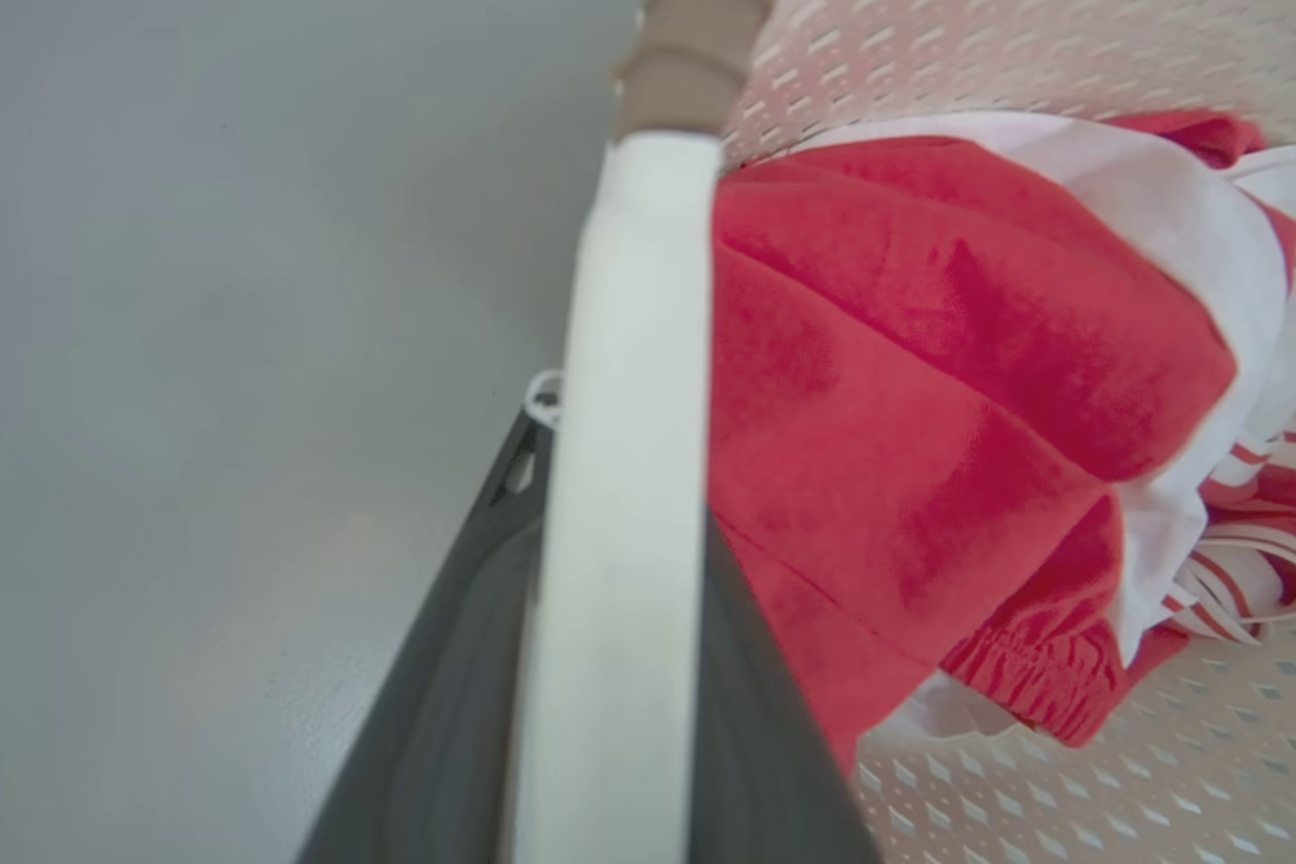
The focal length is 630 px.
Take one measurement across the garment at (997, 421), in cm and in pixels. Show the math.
True size ≈ 13.9 cm
Edges: (991, 697), (1005, 115)
Size in pixels = √((1005 - 991)² + (697 - 115)²) = 582 px
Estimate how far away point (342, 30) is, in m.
0.163
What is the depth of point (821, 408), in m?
0.115
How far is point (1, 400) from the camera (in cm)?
16.5
